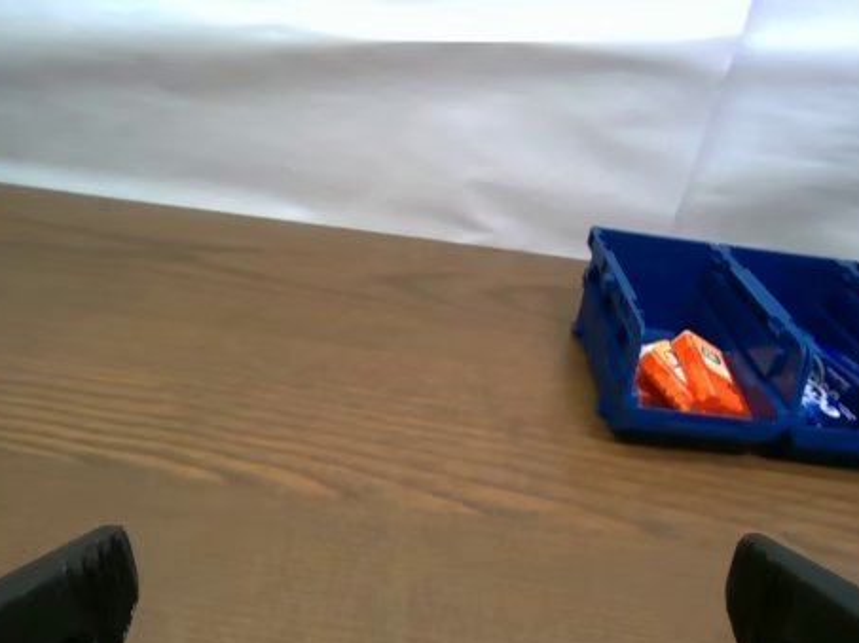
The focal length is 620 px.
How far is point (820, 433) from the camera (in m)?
0.360
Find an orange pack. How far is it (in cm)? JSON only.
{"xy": [717, 391], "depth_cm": 37.3}
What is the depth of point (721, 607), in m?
0.289
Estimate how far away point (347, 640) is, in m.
0.256
